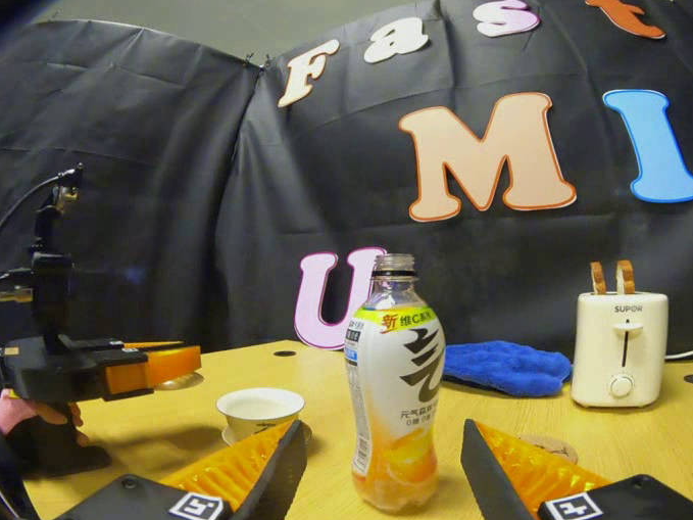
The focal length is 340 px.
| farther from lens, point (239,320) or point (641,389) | point (239,320) |
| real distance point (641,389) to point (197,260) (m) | 1.105 |
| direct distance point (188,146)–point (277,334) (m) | 0.785 |
